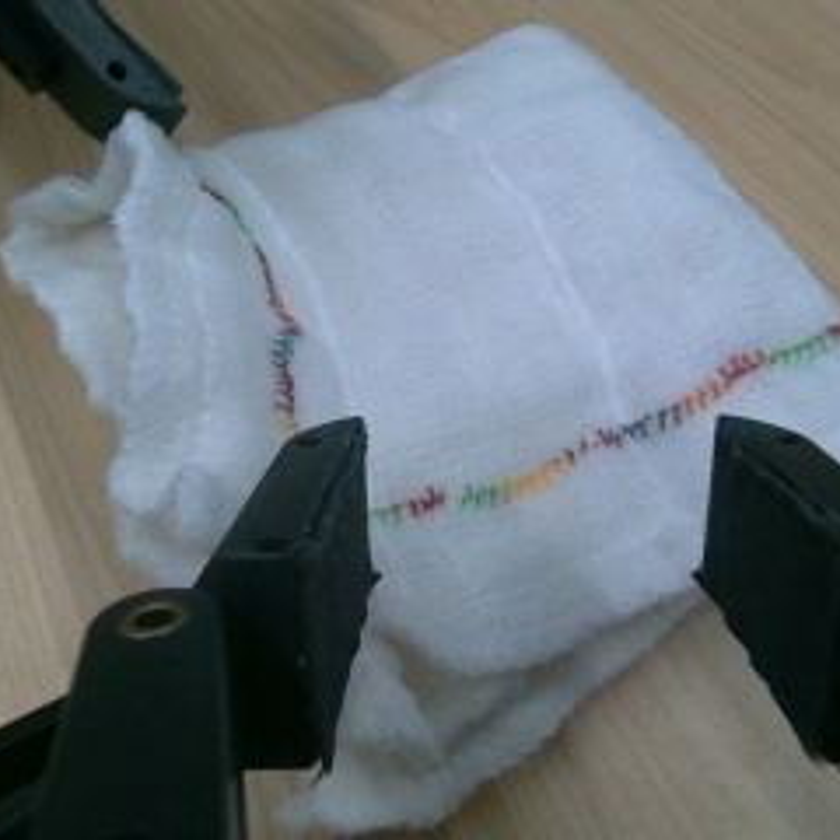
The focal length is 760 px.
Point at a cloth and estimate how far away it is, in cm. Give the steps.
Position in the image: (467, 264)
Edges: (256, 135), (634, 656)
Apparent size = sqrt((634 - 256)^2 + (656 - 135)^2) = 644 px
Physical size ≈ 13.0 cm
Depth = focal length * physical size / apparent size = 760 * 13.0 / 644 = 15.3 cm
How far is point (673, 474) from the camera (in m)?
0.133
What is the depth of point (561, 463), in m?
0.133
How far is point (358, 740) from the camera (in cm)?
9.2
